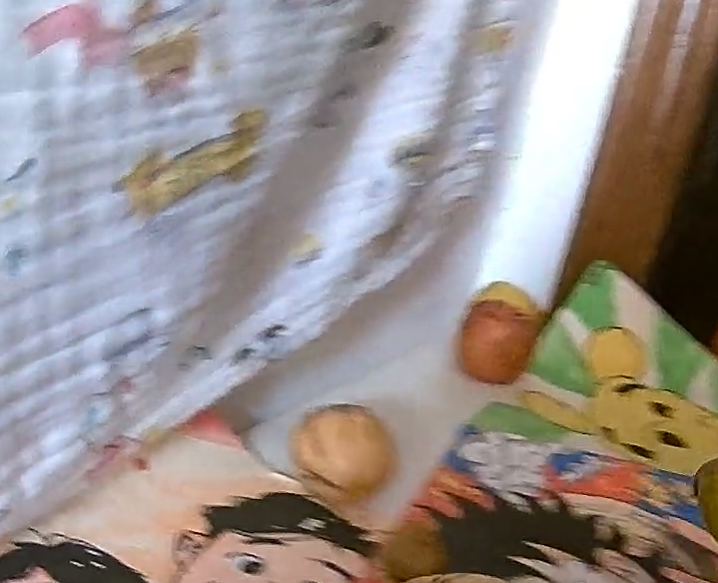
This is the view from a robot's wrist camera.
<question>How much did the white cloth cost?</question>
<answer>The photo can't tell me that.</answer>
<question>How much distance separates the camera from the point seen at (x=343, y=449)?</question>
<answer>about 348 millimetres</answer>
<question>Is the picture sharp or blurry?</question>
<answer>Rather blurry.</answer>
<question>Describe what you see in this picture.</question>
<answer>A white printed cloth hangs beside some round, fruit-like objects and surfaces printed with colourful cartoon characters.</answer>
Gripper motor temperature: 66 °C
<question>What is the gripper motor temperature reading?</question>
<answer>66 °C</answer>
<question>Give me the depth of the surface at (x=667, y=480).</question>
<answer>about 409 millimetres</answer>
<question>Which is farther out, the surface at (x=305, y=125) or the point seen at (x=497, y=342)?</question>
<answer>the point seen at (x=497, y=342)</answer>
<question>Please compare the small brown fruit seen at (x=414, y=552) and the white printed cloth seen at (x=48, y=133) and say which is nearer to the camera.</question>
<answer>the white printed cloth</answer>
